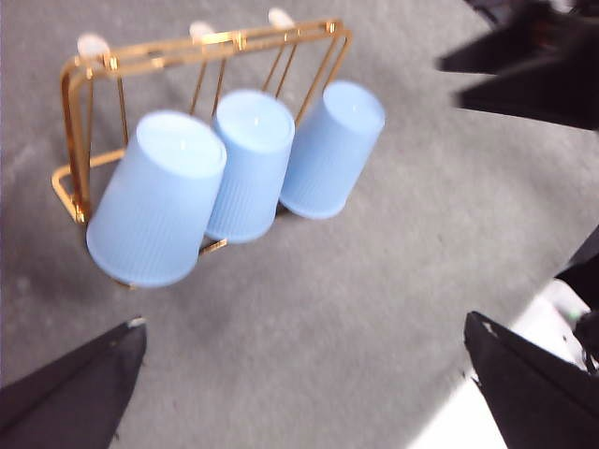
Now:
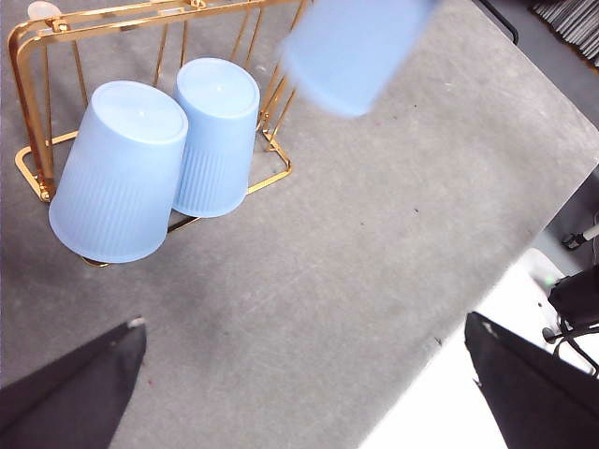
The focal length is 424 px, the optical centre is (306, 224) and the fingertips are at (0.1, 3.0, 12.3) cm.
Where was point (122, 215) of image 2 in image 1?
[158, 239]
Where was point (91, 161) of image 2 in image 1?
[131, 188]
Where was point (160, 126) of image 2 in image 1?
[200, 157]
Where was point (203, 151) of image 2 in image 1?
[236, 179]
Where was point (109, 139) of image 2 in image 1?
[151, 169]
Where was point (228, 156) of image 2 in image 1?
[259, 185]
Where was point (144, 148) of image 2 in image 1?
[183, 179]
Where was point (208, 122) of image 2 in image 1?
[244, 152]
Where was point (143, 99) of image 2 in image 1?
[185, 131]
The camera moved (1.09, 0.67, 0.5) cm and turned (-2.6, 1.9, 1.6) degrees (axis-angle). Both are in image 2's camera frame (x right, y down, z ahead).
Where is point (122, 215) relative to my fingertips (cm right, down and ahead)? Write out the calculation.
Same point in image 1: (158, 239)
Lens distortion: small
With the camera's turn undone = (158, 239) rotated by (2.6, -1.9, -1.6) degrees = (142, 224)
Disparity in x = 142 − 122 = 20 px
Pixels from centre = 142 − 306 = -164 px
Depth = (focal length × move right − pixels from centre × move ahead) ÷ disparity = (424 × 1.09 − (-164) × 0.5) ÷ 20 = (462.16 − (-82)) ÷ 20 = 544.16 ÷ 20 = 27.2 cm
Right of the camera = (x − centre x) × depth ÷ focal length = (122 − 306) × 27.2 ÷ 424 = -11.8 cm
Down from the camera = (y − centre y) × depth ÷ focal length = (215 − 224) × 27.2 ÷ 424 = -0.6 cm
From the fingertips = (right, down, depth) − fingertips = (-11.8, -0.6, 27.2) − (0.1, 3.0, 12.3) = (-11.9, -3.6, 14.9) cm
Would closing now pinch that exact spot? no
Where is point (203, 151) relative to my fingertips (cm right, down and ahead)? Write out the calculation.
Same point in image 1: (236, 179)
Lens distortion: small
With the camera's turn undone = (236, 179) rotated by (2.6, -1.9, -1.6) degrees = (220, 161)
Disparity in x = 220 − 203 = 17 px
Pixels from centre = 220 − 306 = -86 px
Depth = (focal length × move right − pixels from centre × move ahead) ÷ disparity = (424 × 1.09 − (-86) × 0.5) ÷ 17 = (462.16 − (-43)) ÷ 17 = 505.16 ÷ 17 = 29.7 cm
Right of the camera = (x − centre x) × depth ÷ focal length = (203 − 306) × 29.7 ÷ 424 = -7.2 cm
Down from the camera = (y − centre y) × depth ÷ focal length = (151 − 224) × 29.7 ÷ 424 = -5.1 cm
From the fingertips = (right, down, depth) − fingertips = (-7.2, -5.1, 29.7) − (0.1, 3.0, 12.3) = (-7.3, -8.1, 17.4) cm
Would closing now pinch that exact spot? no
